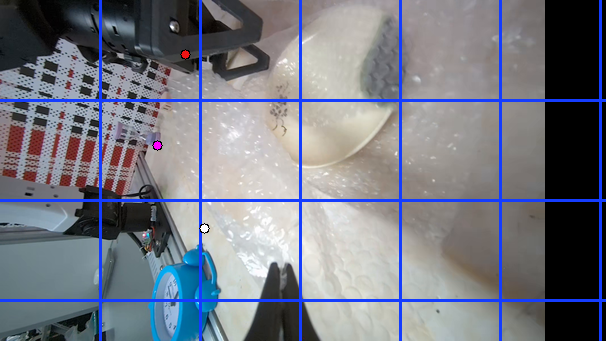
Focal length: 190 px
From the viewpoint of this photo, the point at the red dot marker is 14.5 cm away.
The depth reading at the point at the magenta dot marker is 55.8 cm.
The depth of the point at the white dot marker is 33.0 cm.
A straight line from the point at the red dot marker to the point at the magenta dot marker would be 49.5 cm long.
